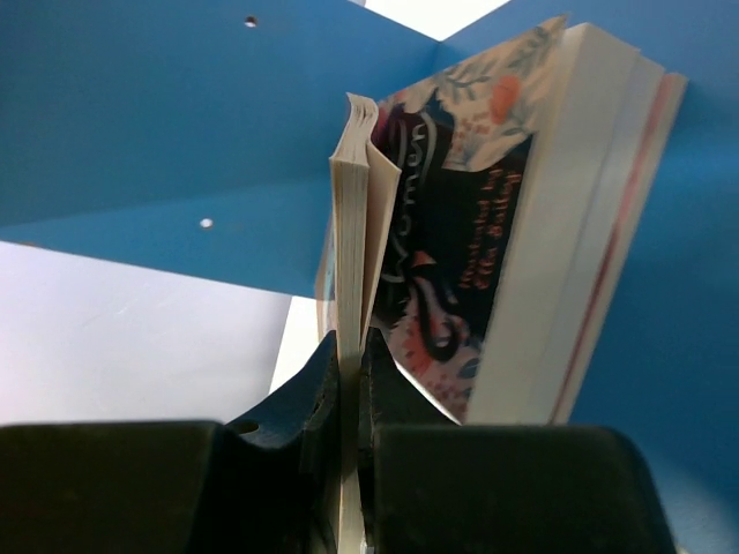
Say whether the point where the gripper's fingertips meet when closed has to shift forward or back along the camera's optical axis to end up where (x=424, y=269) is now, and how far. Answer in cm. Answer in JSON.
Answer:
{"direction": "forward", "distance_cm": 3.5}

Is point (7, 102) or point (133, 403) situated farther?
point (133, 403)

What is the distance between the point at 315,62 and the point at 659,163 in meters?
0.223

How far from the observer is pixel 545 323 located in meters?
0.147

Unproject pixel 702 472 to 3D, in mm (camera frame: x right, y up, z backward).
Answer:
(85, -49, -115)

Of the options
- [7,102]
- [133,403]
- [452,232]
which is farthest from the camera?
[133,403]

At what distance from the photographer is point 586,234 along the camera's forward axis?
5.67 inches

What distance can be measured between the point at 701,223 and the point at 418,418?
0.109 m

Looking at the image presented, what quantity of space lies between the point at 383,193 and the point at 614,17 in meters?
0.142

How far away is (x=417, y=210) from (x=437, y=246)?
27 millimetres

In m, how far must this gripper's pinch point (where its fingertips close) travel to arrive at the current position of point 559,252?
0.070

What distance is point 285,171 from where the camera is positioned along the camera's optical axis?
30.2 cm

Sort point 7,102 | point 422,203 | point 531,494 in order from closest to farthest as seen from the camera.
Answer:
point 531,494
point 422,203
point 7,102

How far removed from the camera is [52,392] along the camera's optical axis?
1.946 feet

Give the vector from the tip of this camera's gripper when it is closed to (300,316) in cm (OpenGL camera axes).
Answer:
(-8.3, -2.6, -41.7)

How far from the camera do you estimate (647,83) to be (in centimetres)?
13.9

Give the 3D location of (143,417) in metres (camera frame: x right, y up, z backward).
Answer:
(-0.323, -0.194, -0.641)

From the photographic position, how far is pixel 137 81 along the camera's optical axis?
264 mm

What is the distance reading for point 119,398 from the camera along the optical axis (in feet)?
2.046

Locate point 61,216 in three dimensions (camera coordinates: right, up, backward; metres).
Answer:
(-0.181, 0.037, -0.264)

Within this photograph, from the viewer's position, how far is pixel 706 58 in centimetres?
13.7

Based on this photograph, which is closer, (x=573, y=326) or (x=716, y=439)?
(x=716, y=439)

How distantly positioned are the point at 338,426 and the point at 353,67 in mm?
269

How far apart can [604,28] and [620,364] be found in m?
0.132

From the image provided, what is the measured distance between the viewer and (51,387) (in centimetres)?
59.1

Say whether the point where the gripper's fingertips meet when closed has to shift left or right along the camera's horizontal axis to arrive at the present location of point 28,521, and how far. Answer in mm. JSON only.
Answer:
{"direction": "left", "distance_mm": 18}

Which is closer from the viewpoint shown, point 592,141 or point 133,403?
point 592,141
